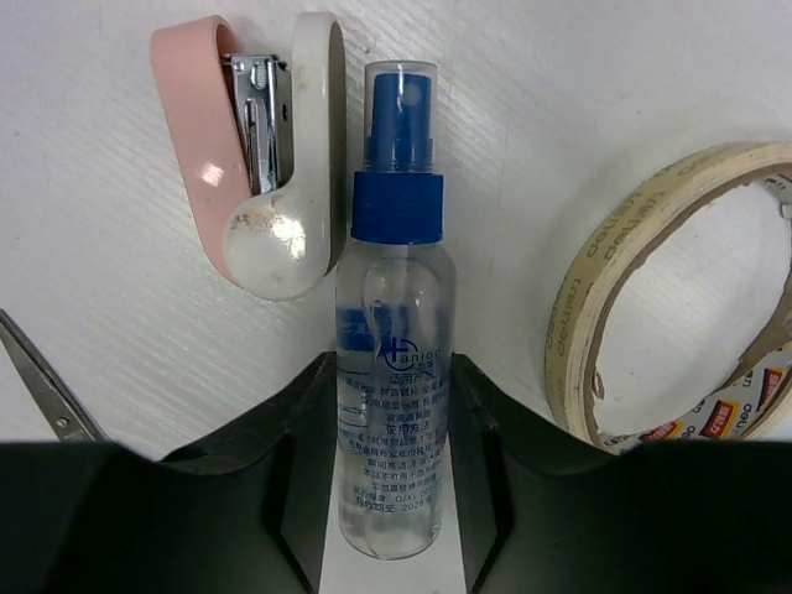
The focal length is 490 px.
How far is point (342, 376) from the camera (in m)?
0.13
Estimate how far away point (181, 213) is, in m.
0.14
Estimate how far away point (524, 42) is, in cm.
12.6
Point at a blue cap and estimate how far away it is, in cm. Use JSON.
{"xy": [397, 203], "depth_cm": 11.6}
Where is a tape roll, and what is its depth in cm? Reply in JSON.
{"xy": [746, 407], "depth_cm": 14.6}
